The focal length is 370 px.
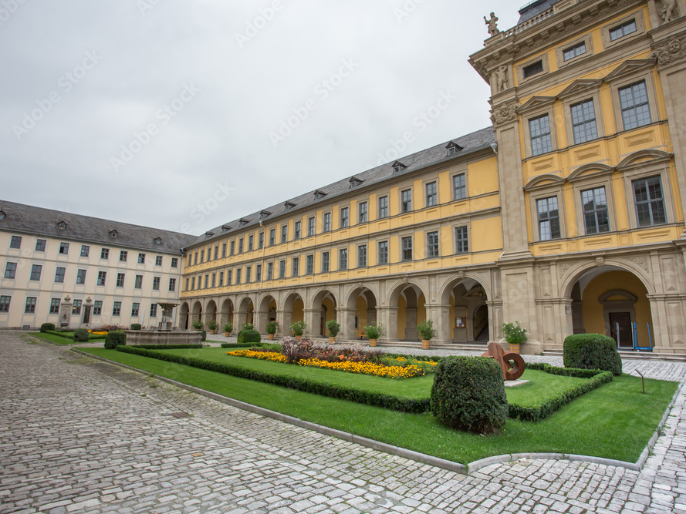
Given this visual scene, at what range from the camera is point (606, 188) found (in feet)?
56.3

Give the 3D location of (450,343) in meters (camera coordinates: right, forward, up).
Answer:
(6.61, 22.57, -5.31)

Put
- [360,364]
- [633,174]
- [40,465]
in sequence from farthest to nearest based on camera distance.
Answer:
[633,174] > [360,364] > [40,465]

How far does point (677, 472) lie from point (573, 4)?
74.0ft

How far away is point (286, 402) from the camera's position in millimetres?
8135

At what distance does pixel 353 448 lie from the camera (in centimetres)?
559

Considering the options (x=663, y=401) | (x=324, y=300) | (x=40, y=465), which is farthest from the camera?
(x=324, y=300)

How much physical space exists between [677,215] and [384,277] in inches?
642

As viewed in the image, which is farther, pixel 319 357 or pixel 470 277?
pixel 470 277

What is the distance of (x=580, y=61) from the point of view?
725 inches

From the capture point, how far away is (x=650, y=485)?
4.16 metres

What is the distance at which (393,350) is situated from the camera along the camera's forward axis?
21750 millimetres

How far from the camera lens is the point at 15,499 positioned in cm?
398

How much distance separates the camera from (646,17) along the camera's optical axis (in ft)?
54.7

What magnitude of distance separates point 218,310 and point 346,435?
41429 millimetres

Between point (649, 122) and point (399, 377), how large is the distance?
16.6 meters

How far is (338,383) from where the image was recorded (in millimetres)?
9183

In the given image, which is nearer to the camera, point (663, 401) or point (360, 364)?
point (663, 401)

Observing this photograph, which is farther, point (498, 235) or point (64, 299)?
point (64, 299)

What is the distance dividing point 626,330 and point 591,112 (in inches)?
453

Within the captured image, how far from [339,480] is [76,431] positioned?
483 cm

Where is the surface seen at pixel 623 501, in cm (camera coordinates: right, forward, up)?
(300, 384, -261)

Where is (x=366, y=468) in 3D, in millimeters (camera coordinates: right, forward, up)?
(308, 4834, -2767)
